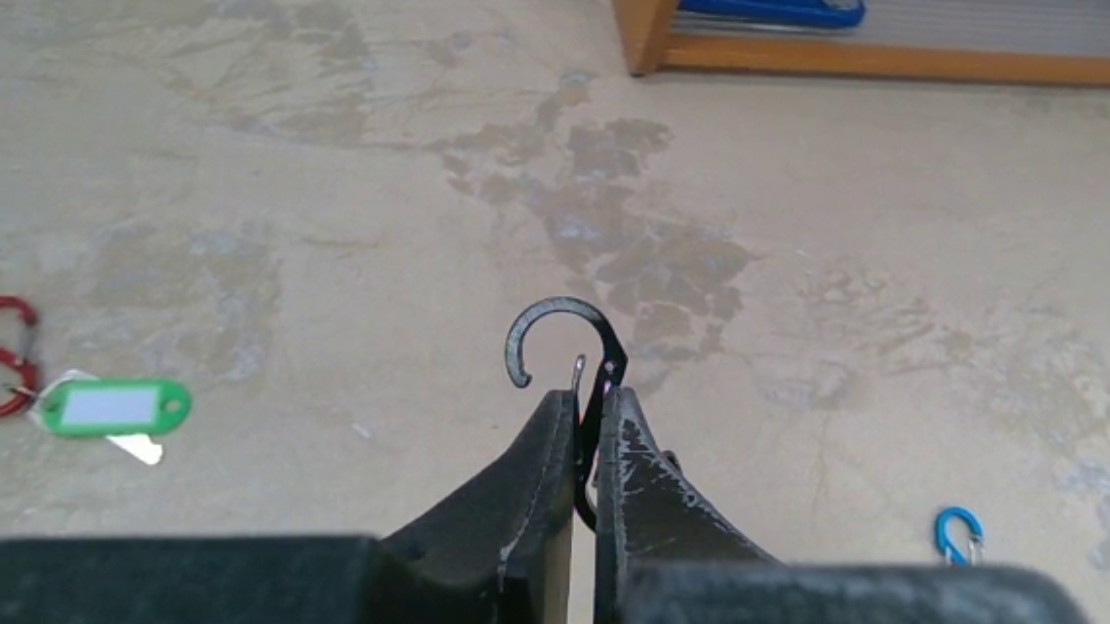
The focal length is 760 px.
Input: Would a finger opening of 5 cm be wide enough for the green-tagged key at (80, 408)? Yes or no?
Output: Yes.
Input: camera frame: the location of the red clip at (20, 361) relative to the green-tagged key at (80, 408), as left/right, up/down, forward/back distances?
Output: Left by 2.4 cm; up by 1.8 cm; forward by 0.1 cm.
